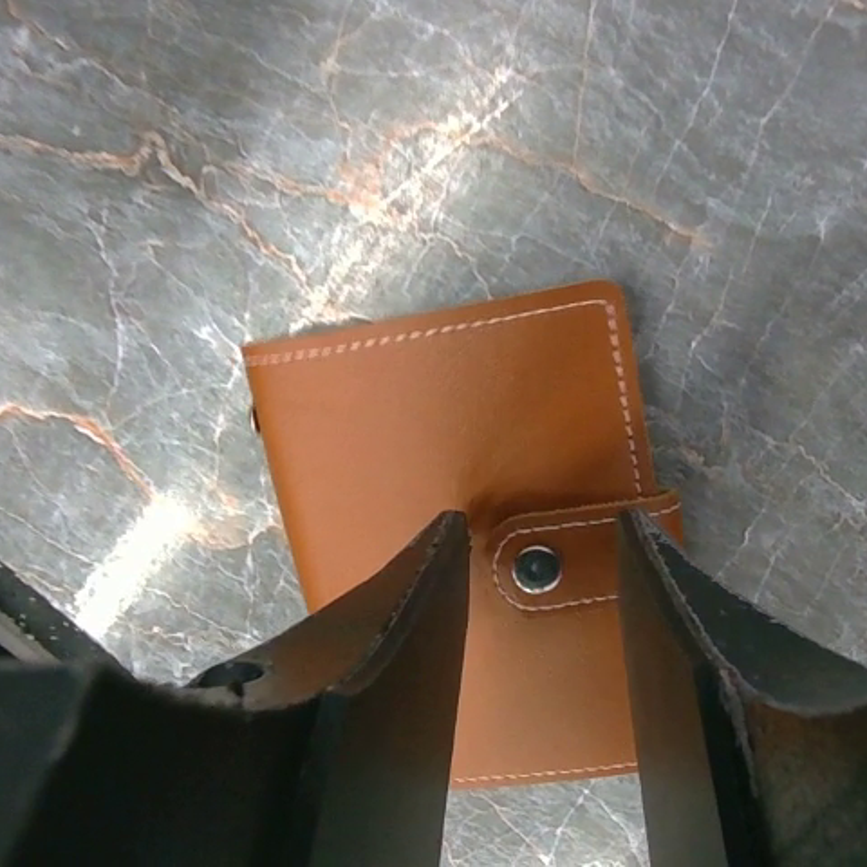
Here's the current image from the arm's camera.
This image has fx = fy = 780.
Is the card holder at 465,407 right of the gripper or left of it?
It's left for the card holder at 465,407.

